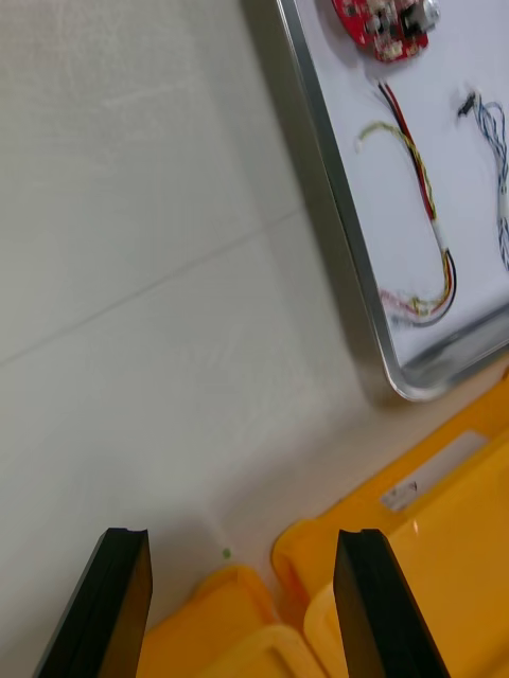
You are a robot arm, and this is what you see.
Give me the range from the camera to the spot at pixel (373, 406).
319 millimetres
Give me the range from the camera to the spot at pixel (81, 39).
212 millimetres
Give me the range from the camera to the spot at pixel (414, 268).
305 millimetres
